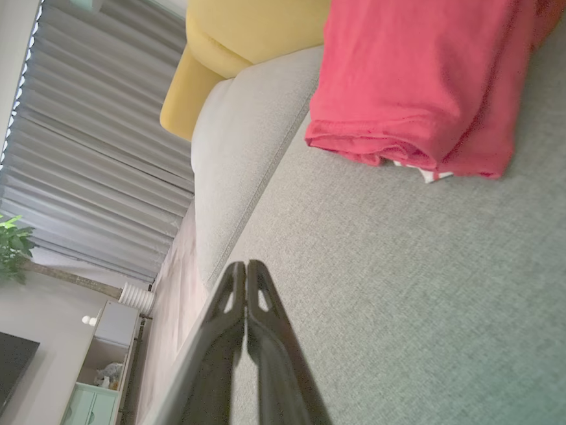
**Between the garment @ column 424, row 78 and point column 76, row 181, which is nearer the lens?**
Going with the garment @ column 424, row 78.

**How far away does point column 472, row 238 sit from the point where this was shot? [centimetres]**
Roughly 15.1 centimetres.

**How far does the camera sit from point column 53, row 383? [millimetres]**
Close to 2132 millimetres.

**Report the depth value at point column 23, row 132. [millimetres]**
Somewhere near 3047 millimetres.

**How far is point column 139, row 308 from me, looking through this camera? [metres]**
Maybe 3.104 metres.

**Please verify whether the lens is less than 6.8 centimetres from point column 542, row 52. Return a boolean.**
false

